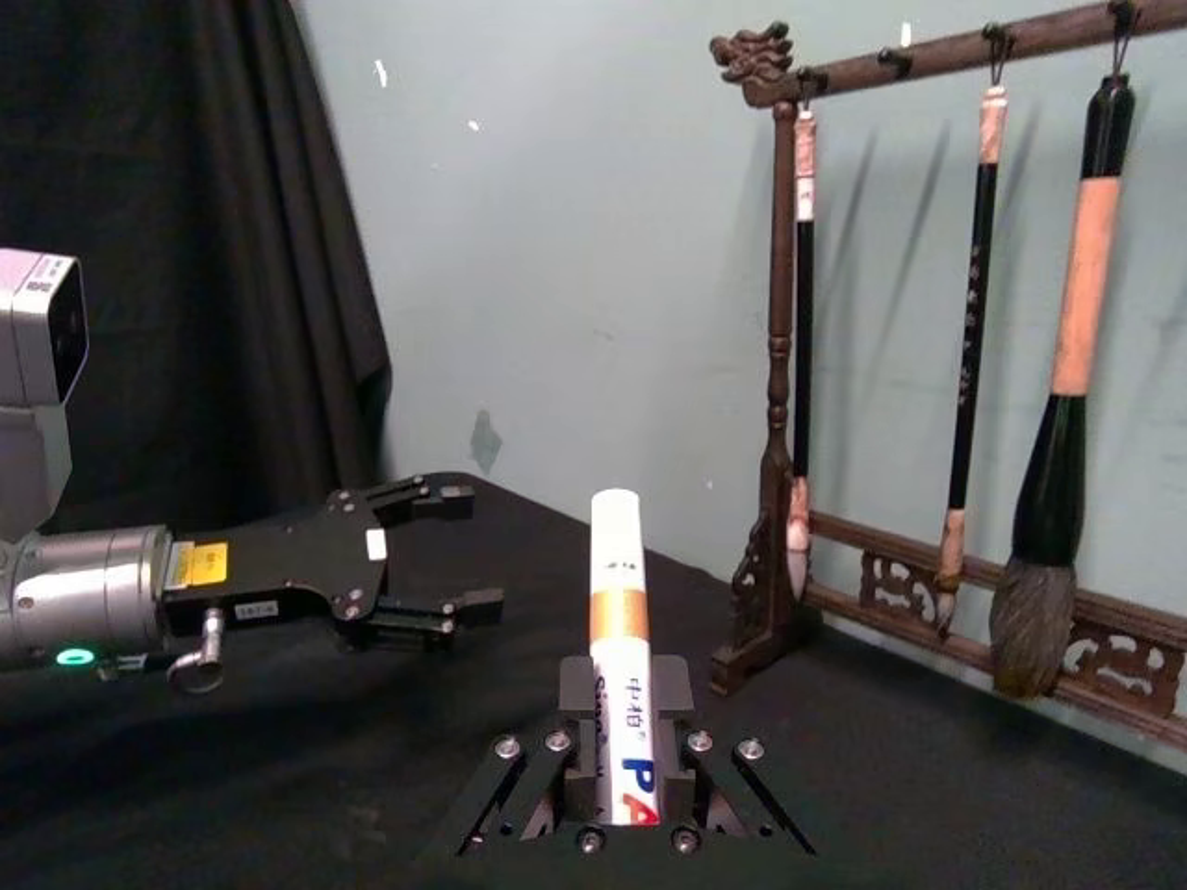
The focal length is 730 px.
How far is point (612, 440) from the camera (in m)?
0.64
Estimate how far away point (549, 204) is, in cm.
63.7
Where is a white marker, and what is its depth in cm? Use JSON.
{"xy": [620, 638], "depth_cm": 16.2}
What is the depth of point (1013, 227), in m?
0.36
